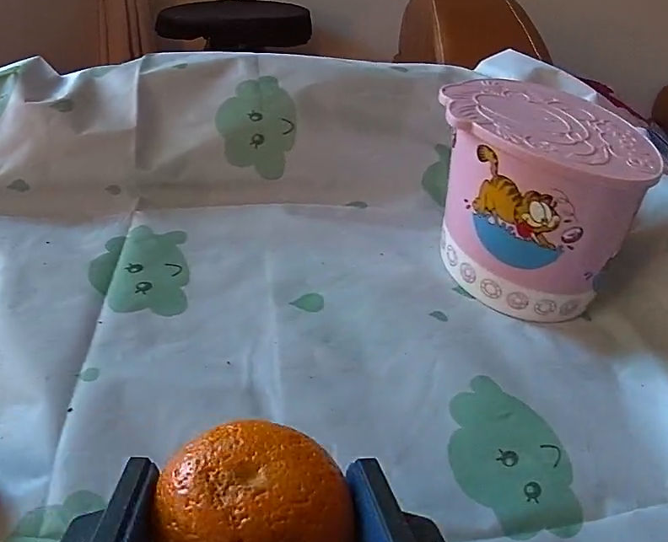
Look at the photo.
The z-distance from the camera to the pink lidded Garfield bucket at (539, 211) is 190 millimeters.
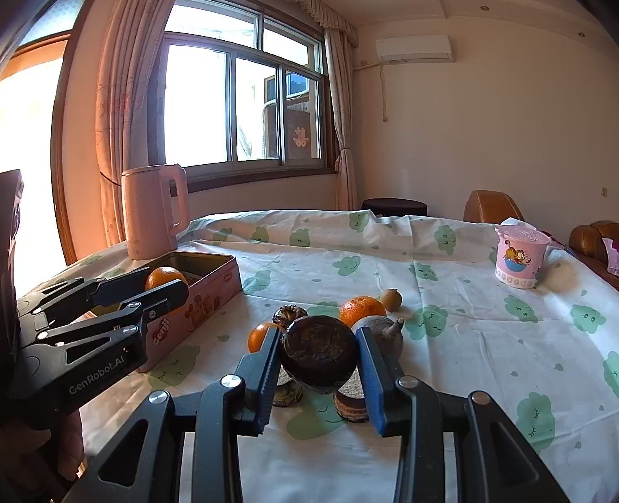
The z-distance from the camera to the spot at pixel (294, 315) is 242 millimeters.
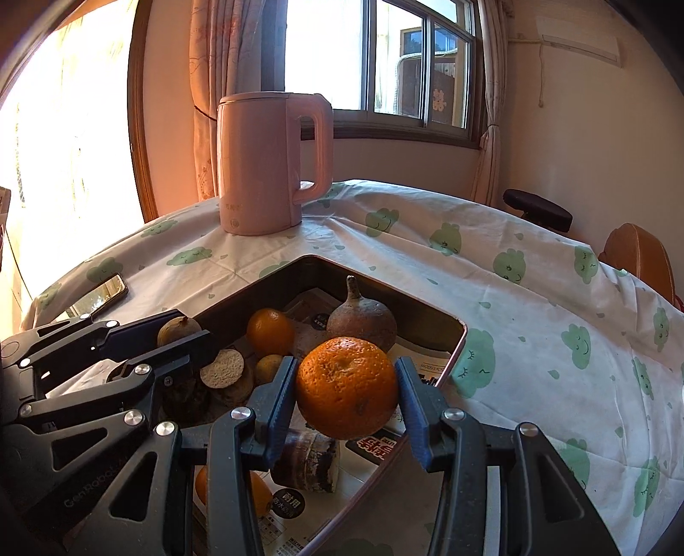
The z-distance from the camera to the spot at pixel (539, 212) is 1413 millimeters.
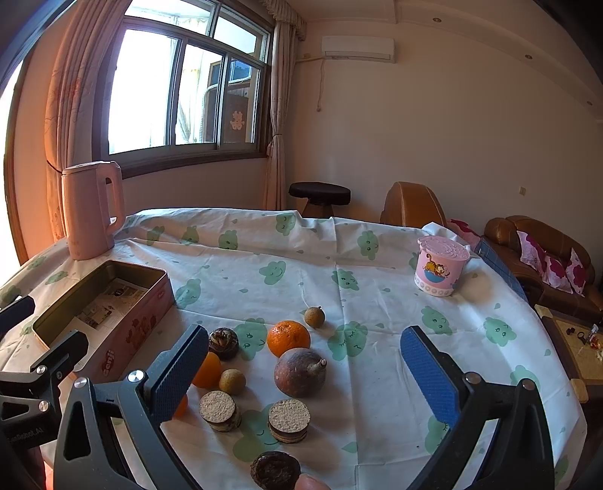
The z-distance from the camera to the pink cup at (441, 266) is 340 millimeters.
